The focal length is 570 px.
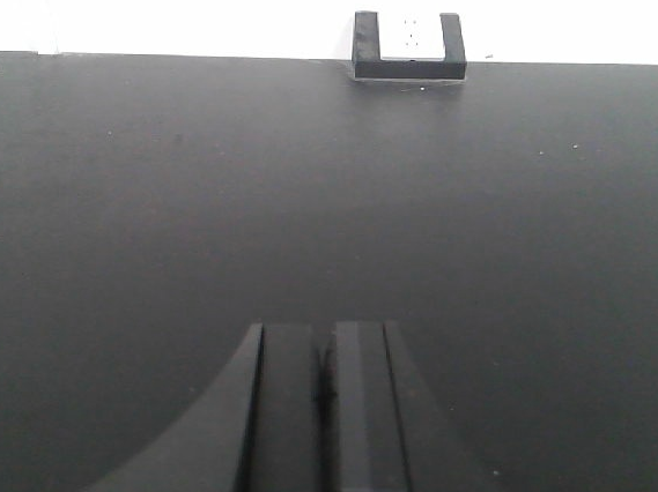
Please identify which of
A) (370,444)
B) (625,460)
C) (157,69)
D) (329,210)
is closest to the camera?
(370,444)

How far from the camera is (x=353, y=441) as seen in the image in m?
0.08

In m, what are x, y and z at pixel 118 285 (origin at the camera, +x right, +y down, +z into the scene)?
(-0.133, 0.025, 0.363)

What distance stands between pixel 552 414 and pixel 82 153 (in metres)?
0.45

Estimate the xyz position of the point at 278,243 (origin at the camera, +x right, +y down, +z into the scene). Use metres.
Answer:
(-0.037, -0.002, 0.415)

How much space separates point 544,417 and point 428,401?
0.722 feet

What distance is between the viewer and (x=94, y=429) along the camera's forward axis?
27.2 cm

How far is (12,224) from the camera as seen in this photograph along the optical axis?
0.42m

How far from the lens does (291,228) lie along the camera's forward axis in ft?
1.42

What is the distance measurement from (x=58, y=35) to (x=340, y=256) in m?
0.62

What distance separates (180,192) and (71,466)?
0.859ft

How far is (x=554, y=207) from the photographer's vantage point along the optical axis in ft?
1.56

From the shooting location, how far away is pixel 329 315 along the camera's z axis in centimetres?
35.2

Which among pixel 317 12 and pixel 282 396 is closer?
pixel 282 396

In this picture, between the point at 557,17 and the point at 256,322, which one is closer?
the point at 256,322

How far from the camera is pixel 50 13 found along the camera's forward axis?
766 millimetres

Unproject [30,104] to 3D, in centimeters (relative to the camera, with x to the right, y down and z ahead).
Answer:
(-33.0, -15.7, 62.7)

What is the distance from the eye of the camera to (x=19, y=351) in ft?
1.02

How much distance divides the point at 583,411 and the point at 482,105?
0.47 metres

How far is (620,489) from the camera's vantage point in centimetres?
25.5

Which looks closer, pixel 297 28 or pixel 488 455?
pixel 488 455

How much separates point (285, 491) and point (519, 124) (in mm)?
621

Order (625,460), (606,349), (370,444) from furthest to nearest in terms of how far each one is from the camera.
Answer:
(606,349) → (625,460) → (370,444)
